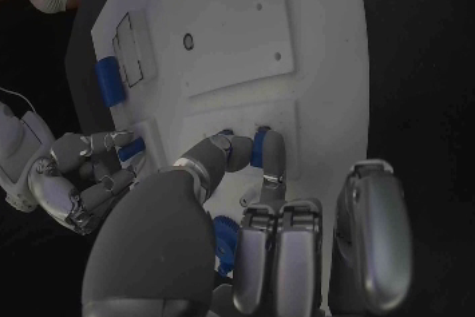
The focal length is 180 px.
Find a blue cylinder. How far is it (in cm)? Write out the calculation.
Position in the image: (109, 75)
Edges: (104, 57), (115, 103)
Span in the image = sqrt((115 - 104)^2 + (103 - 57)^2) = 47 px
Physical span ≈ 5.8 cm
Depth = focal length * physical span / span in the image = 180 * 5.8 / 47 = 22.2 cm
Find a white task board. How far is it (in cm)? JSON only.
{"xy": [238, 24], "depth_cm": 11.0}
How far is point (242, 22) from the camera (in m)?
0.108
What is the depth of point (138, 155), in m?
0.236
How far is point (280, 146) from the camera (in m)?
0.122
